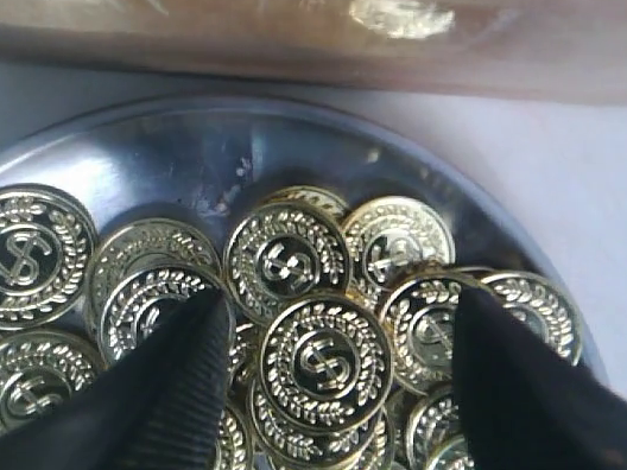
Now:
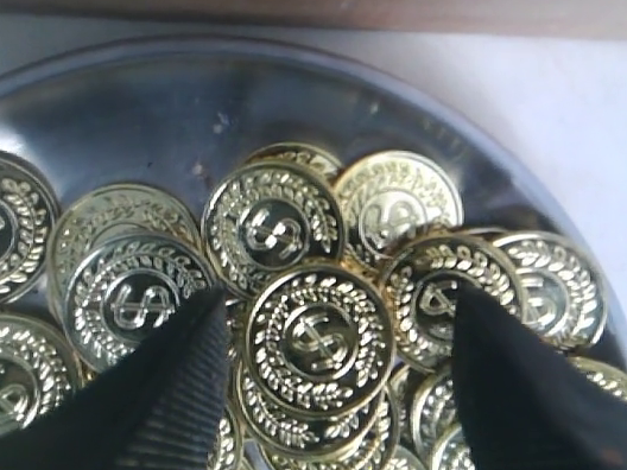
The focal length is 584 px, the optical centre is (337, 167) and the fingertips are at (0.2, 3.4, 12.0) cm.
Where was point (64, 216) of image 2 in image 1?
[103, 245]
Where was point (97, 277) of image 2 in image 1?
[130, 300]
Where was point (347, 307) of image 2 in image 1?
[351, 334]
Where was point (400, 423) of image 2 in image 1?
[396, 441]
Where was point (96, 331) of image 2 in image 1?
[127, 348]
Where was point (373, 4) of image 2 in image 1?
[379, 72]
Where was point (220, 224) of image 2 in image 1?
[239, 256]
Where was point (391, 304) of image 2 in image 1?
[390, 332]
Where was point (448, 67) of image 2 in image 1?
[444, 126]
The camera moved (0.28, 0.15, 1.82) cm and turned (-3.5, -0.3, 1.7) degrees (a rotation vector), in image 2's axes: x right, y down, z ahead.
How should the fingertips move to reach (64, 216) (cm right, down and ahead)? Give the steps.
Match in image 1: (103, 245)
Lens distortion: small
With the camera's turn undone = (103, 245) rotated by (3.5, 0.3, -1.7) degrees = (110, 216)
Disparity in x = 110 - 64 = 46 px
Pixels from centre = 110 - 337 = -227 px
Depth = (focal length * move right - pixels from centre * move ahead) / disparity = (584 * 0.28 - (-227) * 1.82) / 46 = (163.52 - (-413.14)) / 46 = 576.66 / 46 = 12.5 cm
Right of the camera = (x - centre x) * depth / focal length = (64 - 337) * 12.5 / 584 = -5.8 cm
Down from the camera = (y - centre y) * depth / focal length = (216 - 167) * 12.5 / 584 = 1.0 cm
Offset = (right, down, depth) - fingertips = (-5.8, 1.0, 12.5) - (0.2, 3.4, 12.0) = (-6.0, -2.4, 0.5) cm
Between the fingers? no
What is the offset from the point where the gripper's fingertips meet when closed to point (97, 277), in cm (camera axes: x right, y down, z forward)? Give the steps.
Match in image 1: (130, 300)
Lens distortion: small
With the camera's turn undone = (130, 300) rotated by (3.5, 0.3, -1.7) degrees = (139, 269)
Disparity in x = 139 - 97 = 42 px
Pixels from centre = 139 - 337 = -198 px
Depth = (focal length * move right - pixels from centre * move ahead) / disparity = (584 * 0.28 - (-198) * 1.82) / 42 = (163.52 - (-360.36)) / 42 = 523.88 / 42 = 12.5 cm
Right of the camera = (x - centre x) * depth / focal length = (97 - 337) * 12.5 / 584 = -5.1 cm
Down from the camera = (y - centre y) * depth / focal length = (277 - 167) * 12.5 / 584 = 2.4 cm
Offset = (right, down, depth) - fingertips = (-5.1, 2.4, 12.5) - (0.2, 3.4, 12.0) = (-5.3, -1.0, 0.5) cm
Between the fingers? no
